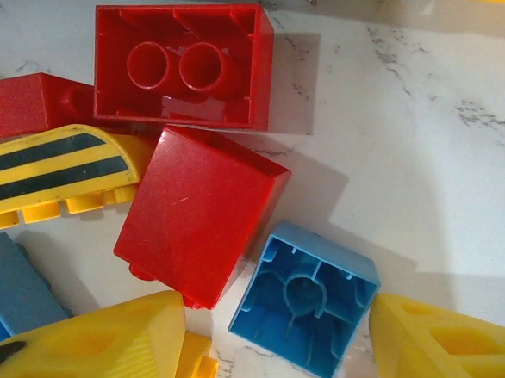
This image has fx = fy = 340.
1. If the photo is cropped starting at the lower edge, would the red lego at <209, 193> be removed before the small blue brick at <311, 292>?
A: yes
B: no
B: no
2. Which direction would be a mistaken instruction for sliding from the small blue brick at <311, 292> over to the red lego at <209, 193> in this image, right or left?
A: right
B: left
A: right
3. If you average the pixel positions of the red lego at <209, 193> and the small blue brick at <311, 292>, is the result to the right or left of the red lego at <209, 193>?
A: left
B: right
B: right
